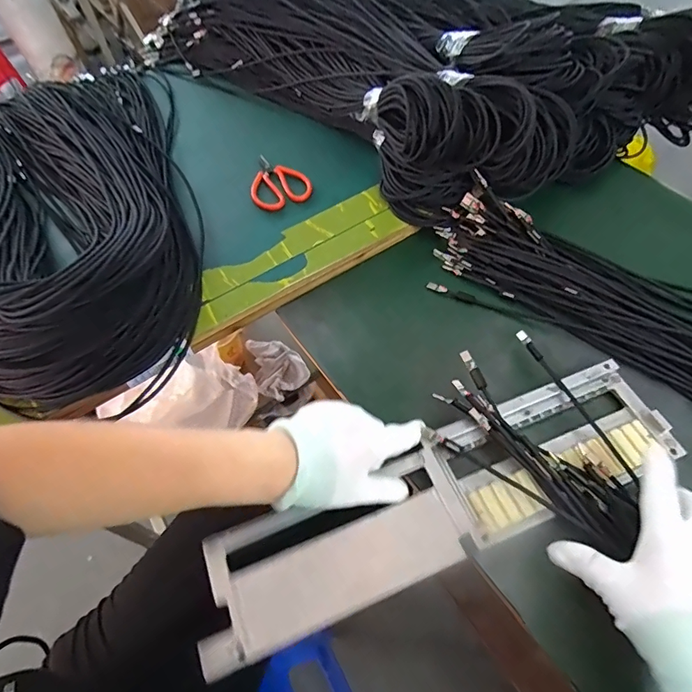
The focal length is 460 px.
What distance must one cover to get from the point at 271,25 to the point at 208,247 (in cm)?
43.2

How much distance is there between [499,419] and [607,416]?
0.343ft

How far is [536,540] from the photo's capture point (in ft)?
1.21

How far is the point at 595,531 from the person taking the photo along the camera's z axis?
35.7cm

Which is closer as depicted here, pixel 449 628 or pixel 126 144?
pixel 126 144

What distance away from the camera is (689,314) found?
468 millimetres

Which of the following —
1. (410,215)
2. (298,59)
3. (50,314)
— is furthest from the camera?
(298,59)

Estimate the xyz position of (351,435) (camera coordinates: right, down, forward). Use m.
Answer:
(0.004, 0.067, 0.345)

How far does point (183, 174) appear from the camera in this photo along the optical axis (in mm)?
660

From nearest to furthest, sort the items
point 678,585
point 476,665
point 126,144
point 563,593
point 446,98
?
point 678,585 < point 563,593 < point 446,98 < point 126,144 < point 476,665

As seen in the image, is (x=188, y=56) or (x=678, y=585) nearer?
(x=678, y=585)

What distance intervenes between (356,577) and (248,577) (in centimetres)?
8.3

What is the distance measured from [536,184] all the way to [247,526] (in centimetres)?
46.8

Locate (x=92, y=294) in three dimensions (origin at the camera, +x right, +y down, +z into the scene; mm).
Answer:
(-222, -45, 405)

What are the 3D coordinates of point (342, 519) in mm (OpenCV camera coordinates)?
(-3, 138, 368)

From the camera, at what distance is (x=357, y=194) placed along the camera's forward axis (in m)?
0.60

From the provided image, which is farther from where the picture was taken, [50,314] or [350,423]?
[50,314]

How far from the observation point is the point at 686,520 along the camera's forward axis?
318 millimetres

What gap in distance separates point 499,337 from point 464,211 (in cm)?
18.0

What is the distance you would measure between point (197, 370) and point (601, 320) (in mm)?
527

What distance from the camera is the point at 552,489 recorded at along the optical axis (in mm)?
374

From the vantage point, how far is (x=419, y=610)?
1045mm

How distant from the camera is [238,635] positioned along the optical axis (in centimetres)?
33.0
